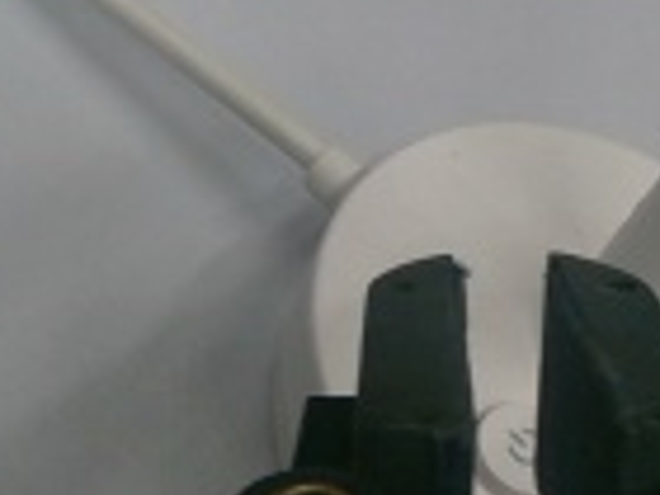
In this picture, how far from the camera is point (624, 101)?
Depth: 10 in.
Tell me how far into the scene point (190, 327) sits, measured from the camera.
Approximately 7 in.
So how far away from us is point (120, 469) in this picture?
7 in.
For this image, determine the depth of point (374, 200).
7 in.
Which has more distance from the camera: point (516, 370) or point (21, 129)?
The farther one is point (21, 129).
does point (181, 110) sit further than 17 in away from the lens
no
